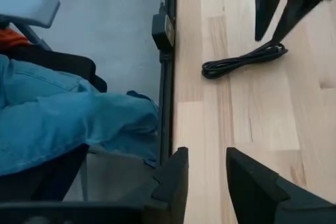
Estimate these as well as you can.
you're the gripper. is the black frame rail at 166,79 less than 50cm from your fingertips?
Yes.
